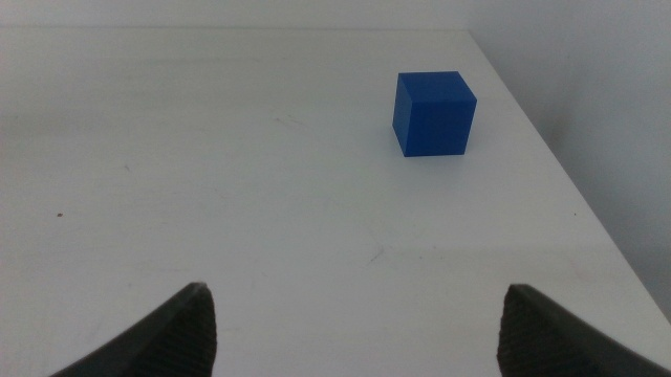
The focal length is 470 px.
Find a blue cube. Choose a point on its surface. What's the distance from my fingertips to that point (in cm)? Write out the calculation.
Where the fingertips would meet: pixel (357, 318), depth ~ 11.9 cm
Blue cube: pixel (434, 110), depth ~ 35.6 cm
Ahead = object depth - fingertip depth = 35.6 - 11.9 = 23.7 cm
Right of the fingertips ~ 7.2 cm
Down from the fingertips ~ -9.3 cm
Total distance = sqrt(ahead**2 + right**2 + down**2) = sqrt(23.7**2 + 7.2**2 + (-9.3)**2) = 26.5 cm
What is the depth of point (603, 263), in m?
0.299
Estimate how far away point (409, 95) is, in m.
0.359
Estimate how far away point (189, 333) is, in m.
0.099
